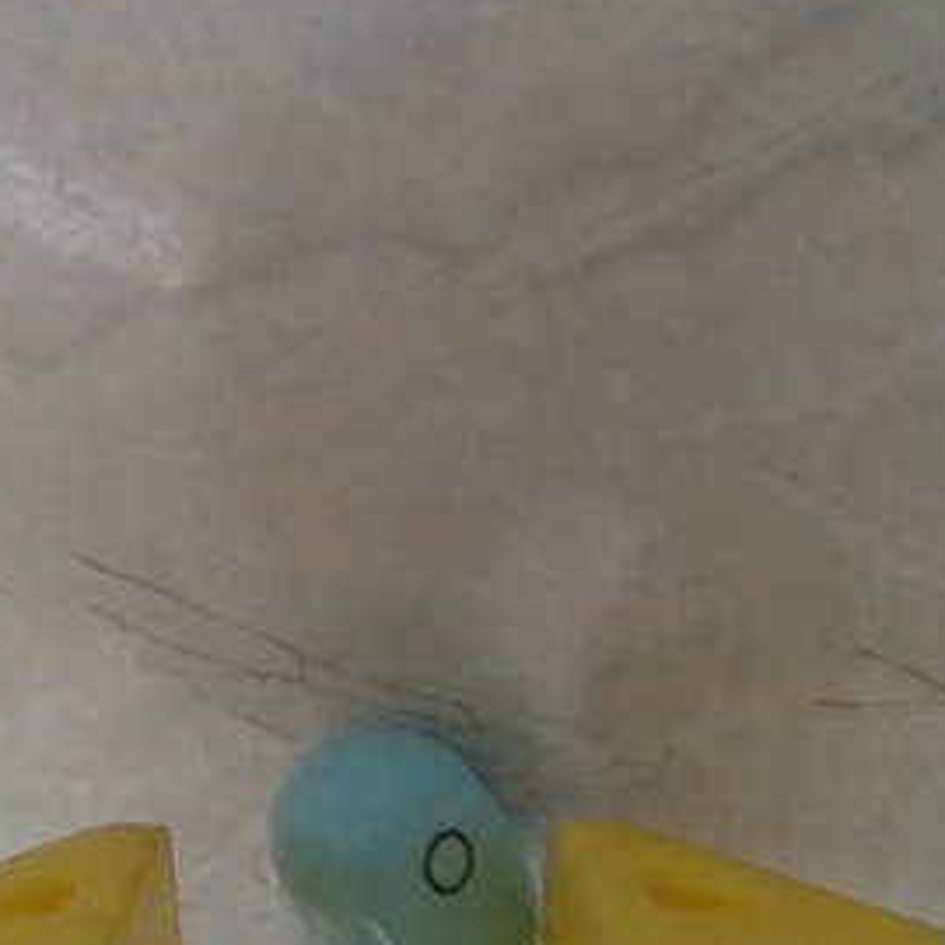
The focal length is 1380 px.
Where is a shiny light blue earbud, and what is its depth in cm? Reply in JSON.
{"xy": [400, 862], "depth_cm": 9.0}
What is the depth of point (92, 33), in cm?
8.0
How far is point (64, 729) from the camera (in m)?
0.11
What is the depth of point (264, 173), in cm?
8.2
